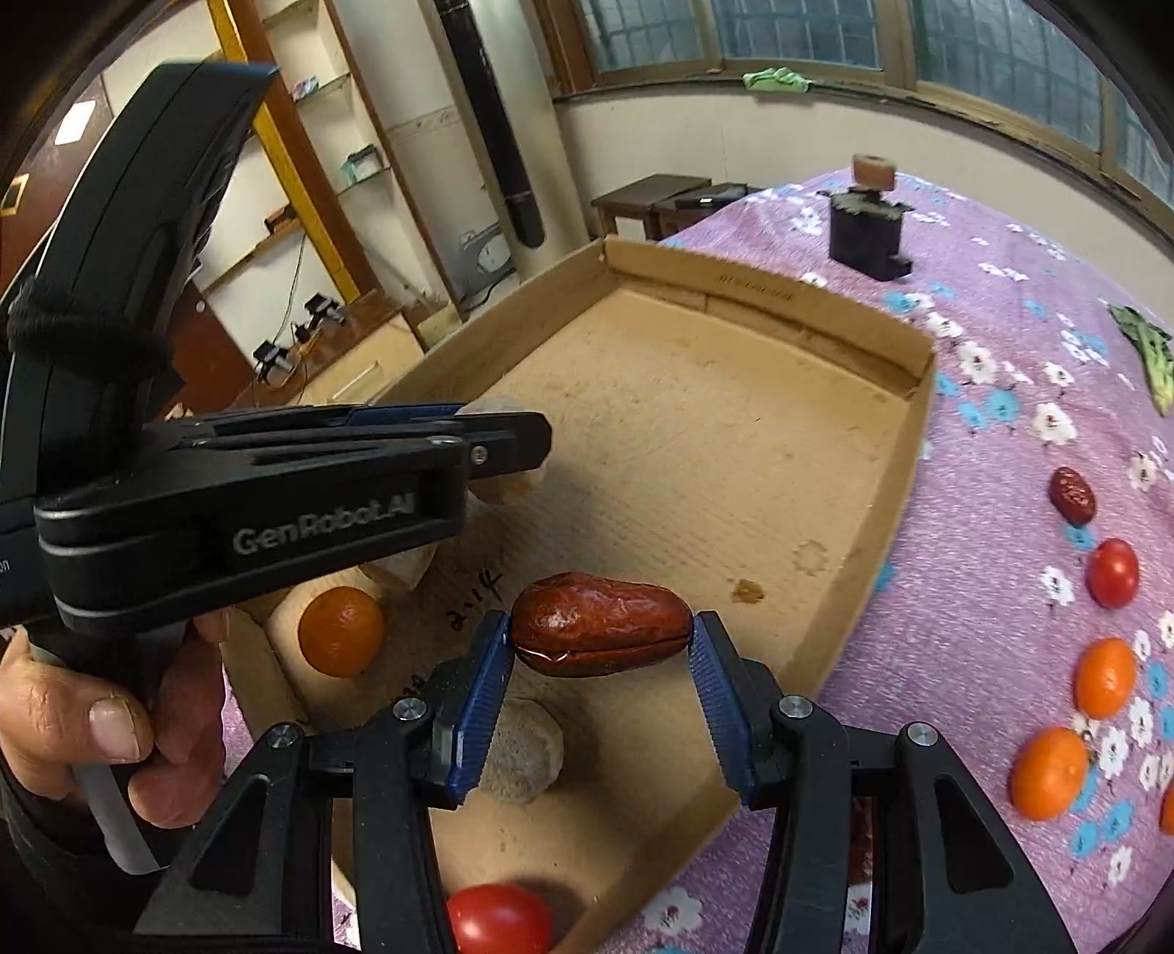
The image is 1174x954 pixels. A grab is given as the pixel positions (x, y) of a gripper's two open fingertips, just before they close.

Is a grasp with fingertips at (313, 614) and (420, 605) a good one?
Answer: Yes

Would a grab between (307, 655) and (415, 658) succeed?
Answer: Yes

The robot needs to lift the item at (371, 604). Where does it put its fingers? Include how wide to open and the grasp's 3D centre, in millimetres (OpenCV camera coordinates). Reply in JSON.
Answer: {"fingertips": [[330, 705], [387, 579]], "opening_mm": 58, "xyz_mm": [-94, 54, 154]}

